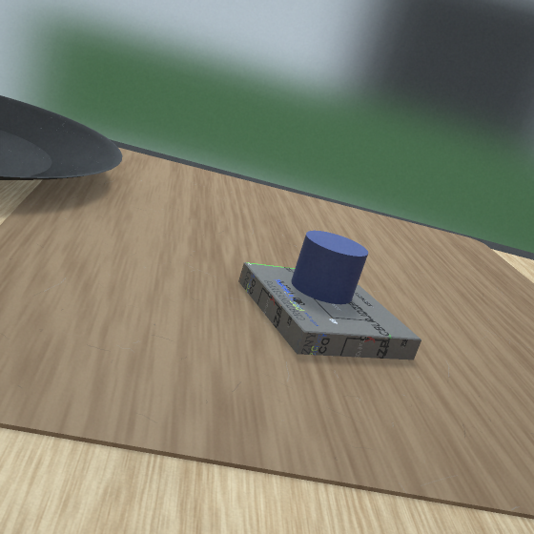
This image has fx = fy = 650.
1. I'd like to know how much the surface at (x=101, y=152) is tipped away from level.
22 deg
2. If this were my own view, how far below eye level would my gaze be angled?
19 deg
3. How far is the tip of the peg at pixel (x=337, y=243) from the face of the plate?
1.0 inches
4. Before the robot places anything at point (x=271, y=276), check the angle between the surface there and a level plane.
0 deg
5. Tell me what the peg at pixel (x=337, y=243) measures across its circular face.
1.2 inches
